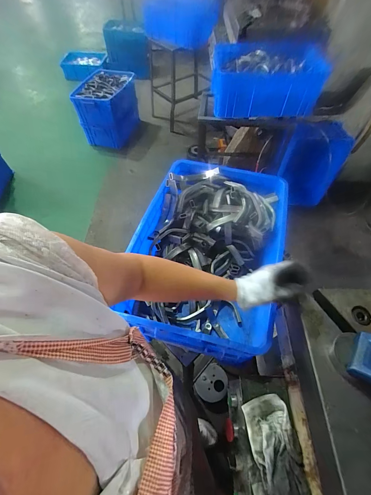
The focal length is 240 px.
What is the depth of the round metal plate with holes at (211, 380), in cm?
109.8
